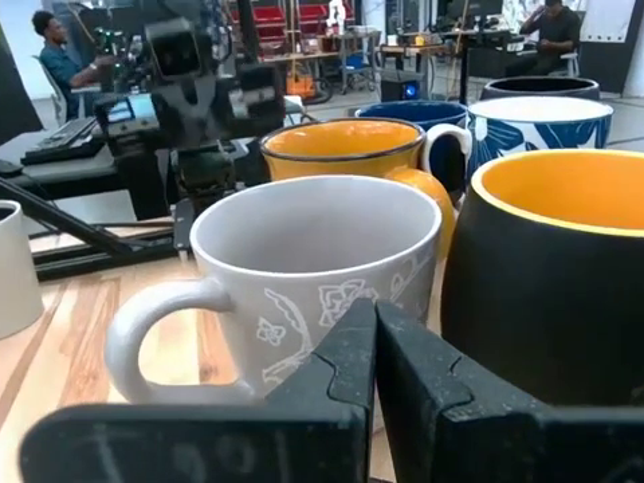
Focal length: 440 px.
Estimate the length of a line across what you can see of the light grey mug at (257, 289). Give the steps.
Actual size ≈ 14.4 cm
Edges: (106, 364), (435, 203)
Apparent size = √((435 − 106)² + (364 − 203)²) = 366 px
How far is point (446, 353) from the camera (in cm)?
7.4
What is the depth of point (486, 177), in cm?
17.0
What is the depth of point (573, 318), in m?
0.124
